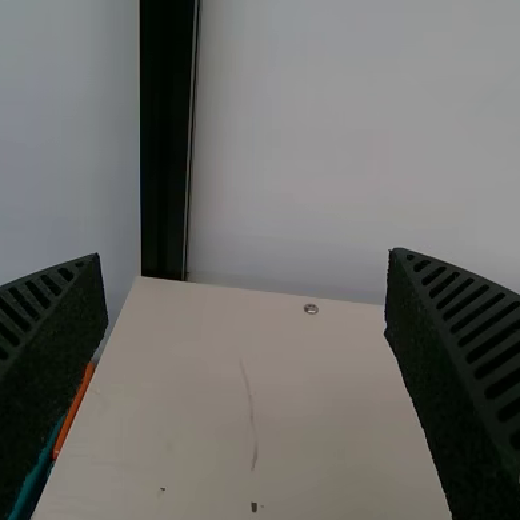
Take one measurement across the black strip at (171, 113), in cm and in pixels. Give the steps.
Physical size ≈ 4.1 cm
Edges: (140, 113), (191, 113)
Size in pixels = 191 - 140 = 51 px
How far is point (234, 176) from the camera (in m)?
0.49
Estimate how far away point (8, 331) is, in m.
0.10
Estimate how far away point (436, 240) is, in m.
0.53
